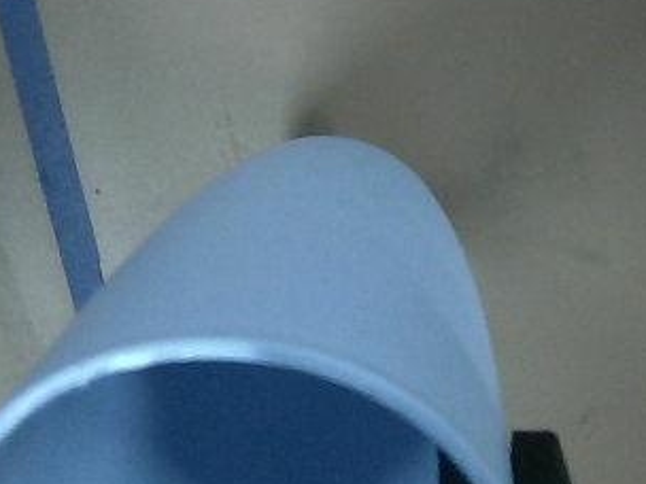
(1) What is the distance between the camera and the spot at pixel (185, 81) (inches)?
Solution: 9.5 in, roughly.
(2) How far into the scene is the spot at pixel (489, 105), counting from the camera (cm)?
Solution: I'd estimate 23.5 cm.
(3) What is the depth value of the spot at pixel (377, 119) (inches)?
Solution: The camera is 9.4 in from the spot at pixel (377, 119).
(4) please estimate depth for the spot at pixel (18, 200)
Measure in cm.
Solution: Depth: 25.9 cm.
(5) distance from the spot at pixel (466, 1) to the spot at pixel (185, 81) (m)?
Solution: Looks like 0.070 m.
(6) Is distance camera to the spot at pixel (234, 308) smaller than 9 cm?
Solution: no
